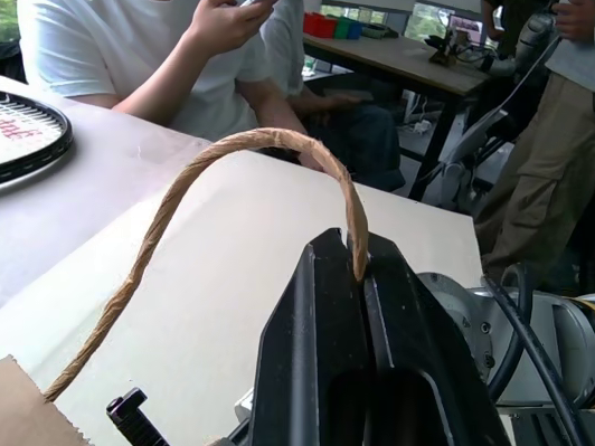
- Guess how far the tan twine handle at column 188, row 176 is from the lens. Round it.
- About 12 cm.
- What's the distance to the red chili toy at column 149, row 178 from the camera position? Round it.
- No red chili toy in this image.
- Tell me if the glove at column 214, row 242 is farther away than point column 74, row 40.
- Not in view.
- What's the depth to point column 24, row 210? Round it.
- About 42 cm.
